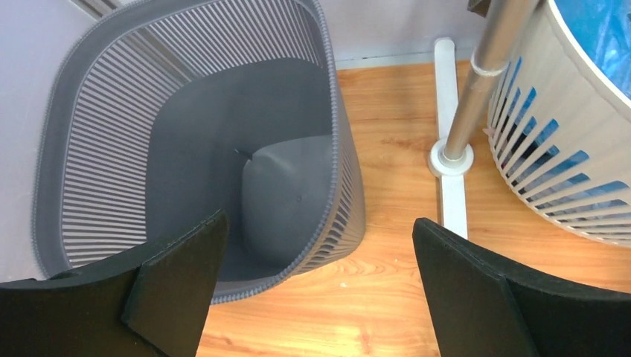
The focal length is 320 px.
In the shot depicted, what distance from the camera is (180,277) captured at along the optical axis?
0.332ft

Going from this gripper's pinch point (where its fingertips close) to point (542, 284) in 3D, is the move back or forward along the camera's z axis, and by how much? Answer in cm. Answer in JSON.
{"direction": "back", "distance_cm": 7.7}

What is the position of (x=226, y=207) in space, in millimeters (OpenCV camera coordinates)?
(-145, 40, 492)

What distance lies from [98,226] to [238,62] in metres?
0.20

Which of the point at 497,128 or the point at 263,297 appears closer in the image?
the point at 497,128

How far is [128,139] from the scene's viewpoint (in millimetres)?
328

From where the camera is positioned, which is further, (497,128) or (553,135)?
(497,128)

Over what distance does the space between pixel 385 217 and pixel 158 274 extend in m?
0.41

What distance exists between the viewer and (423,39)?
18.78 inches

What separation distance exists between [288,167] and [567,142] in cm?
38.3

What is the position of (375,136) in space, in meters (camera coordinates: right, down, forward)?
(0.084, -0.071, 0.501)

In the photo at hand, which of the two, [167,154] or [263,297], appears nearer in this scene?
[167,154]

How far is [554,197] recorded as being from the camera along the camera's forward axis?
11.65 inches

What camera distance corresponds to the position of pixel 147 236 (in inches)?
13.06

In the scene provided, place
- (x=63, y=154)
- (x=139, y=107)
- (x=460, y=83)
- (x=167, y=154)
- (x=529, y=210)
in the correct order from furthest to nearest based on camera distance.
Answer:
(x=460, y=83) → (x=529, y=210) → (x=167, y=154) → (x=139, y=107) → (x=63, y=154)

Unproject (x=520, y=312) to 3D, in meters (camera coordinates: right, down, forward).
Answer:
(0.044, 0.029, 0.069)

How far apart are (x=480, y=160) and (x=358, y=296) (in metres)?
0.26

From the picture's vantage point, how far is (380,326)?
0.44m

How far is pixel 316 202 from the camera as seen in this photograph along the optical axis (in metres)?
0.50

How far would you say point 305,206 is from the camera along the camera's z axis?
19.86 inches

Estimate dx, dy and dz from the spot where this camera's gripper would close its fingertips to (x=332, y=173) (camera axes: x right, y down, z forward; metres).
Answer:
(0.007, -0.023, 0.037)

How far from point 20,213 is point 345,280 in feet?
1.33

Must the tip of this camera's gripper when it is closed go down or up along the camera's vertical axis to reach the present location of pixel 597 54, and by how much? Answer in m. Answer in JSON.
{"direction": "up", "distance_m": 0.092}

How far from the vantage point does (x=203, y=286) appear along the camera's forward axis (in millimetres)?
121

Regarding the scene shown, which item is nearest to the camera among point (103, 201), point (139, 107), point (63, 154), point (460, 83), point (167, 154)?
point (63, 154)

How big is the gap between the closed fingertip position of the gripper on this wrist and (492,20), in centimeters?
14.9

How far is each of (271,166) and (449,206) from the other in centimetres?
28.2
